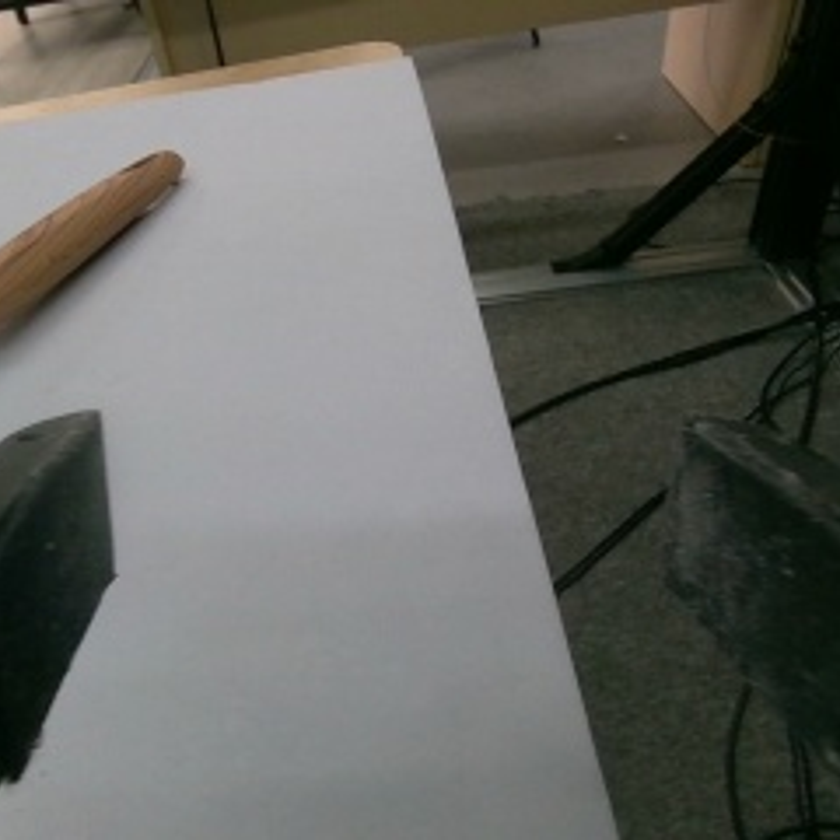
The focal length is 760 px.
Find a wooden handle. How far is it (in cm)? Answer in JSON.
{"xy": [5, 285], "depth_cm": 23.3}
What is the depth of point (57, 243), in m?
0.250
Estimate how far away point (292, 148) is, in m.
0.308
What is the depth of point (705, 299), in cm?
126.0
